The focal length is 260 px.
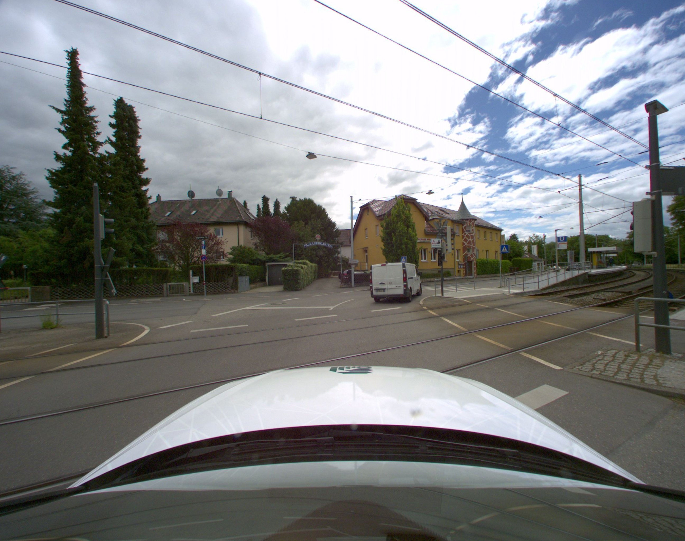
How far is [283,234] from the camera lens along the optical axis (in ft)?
100

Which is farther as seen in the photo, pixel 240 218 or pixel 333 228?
pixel 333 228

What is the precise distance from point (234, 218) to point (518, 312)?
30.7m

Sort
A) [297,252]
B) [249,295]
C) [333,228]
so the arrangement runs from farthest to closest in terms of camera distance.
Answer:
[333,228]
[297,252]
[249,295]

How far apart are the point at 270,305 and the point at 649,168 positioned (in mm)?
12960

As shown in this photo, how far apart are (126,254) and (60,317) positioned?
11925 mm

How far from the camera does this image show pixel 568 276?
20812 mm

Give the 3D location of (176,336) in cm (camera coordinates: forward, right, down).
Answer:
(653, -435, 170)

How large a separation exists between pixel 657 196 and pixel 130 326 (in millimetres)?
13139

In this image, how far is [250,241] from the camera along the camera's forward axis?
32814mm

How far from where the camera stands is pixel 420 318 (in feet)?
26.0

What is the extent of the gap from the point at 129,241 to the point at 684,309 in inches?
1124

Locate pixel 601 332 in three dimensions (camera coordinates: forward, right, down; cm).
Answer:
(569, 565, 139)

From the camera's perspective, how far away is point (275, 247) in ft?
92.9

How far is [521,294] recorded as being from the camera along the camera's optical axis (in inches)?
554

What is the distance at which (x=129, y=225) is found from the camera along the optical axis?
58.9 feet

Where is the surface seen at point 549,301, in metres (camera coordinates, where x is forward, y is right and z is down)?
(10.95, 8.62, 1.37)

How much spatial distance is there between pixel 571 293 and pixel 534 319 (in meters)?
11.4

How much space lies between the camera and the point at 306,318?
28.9ft

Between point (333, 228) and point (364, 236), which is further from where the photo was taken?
point (333, 228)

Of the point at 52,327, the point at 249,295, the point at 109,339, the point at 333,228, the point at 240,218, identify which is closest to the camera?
the point at 109,339

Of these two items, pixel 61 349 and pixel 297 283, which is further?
pixel 297 283

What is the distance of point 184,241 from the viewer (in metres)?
23.1
